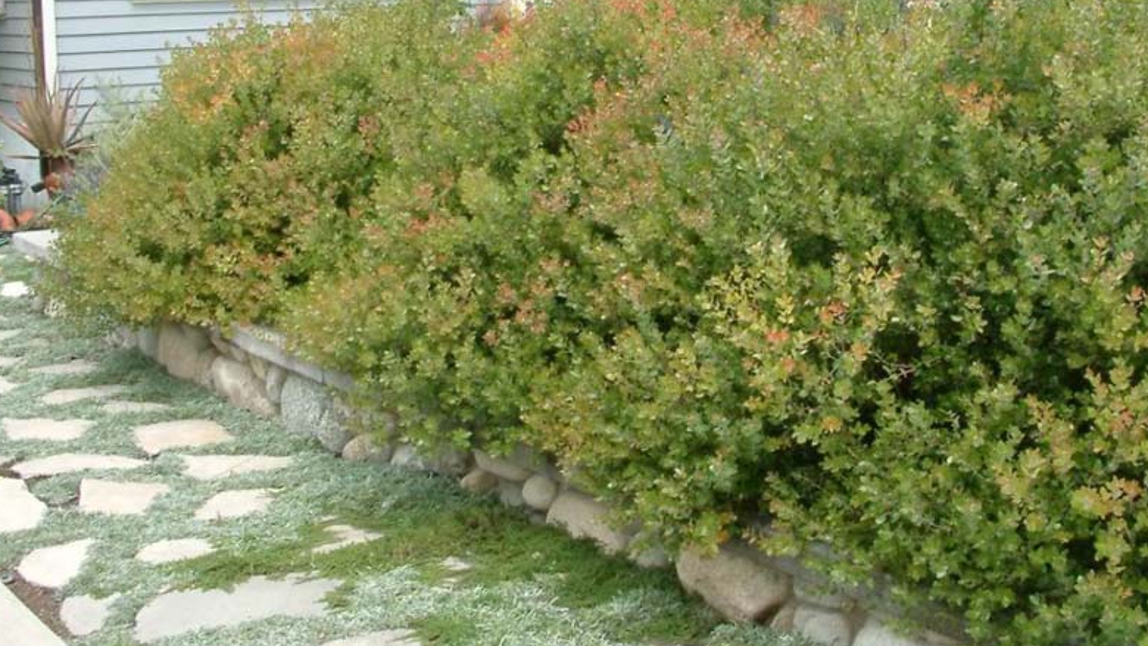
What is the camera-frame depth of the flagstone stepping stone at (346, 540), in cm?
473.4
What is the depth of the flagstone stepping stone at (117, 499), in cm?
514.5
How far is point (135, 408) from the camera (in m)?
6.340
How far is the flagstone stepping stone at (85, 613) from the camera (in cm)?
419.9
